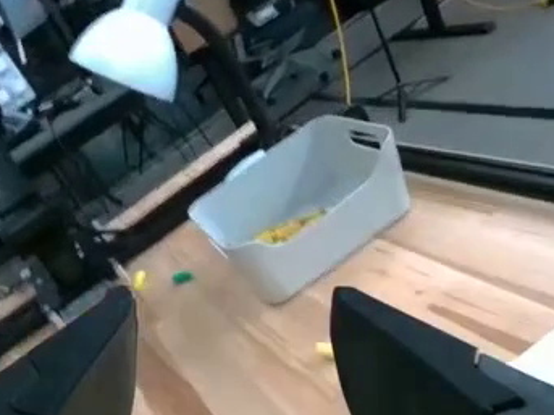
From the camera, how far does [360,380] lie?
0.09 m

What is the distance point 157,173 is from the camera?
133.43 inches

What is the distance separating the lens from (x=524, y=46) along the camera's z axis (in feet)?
8.77

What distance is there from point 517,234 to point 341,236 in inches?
5.53

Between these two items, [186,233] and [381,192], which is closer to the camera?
[381,192]

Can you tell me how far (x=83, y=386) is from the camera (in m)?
0.06

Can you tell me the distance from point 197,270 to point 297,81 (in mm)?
3100

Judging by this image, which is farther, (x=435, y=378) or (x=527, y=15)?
(x=527, y=15)

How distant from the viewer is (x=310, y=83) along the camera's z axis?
11.444 ft

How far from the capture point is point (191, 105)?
343.2 cm

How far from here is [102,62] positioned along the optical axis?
555 mm

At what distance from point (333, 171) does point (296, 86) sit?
3.01 meters

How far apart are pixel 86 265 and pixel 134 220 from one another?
0.12 m

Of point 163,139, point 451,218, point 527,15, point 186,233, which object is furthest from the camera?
point 163,139

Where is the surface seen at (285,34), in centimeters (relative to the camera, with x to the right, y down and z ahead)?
(2.7, -78.9, 244.4)

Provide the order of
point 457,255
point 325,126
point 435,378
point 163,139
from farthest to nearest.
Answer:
point 163,139, point 325,126, point 457,255, point 435,378

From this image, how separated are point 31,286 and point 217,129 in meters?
2.85

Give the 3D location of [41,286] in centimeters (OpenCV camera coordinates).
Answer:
(-34.1, 11.5, 71.4)

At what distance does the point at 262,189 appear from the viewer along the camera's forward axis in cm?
59.6

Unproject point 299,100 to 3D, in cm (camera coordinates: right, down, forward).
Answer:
(12.7, -66.8, 336.9)

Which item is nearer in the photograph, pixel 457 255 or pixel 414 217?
pixel 457 255

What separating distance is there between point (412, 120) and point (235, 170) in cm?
198.7

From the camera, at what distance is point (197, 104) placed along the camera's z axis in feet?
11.31
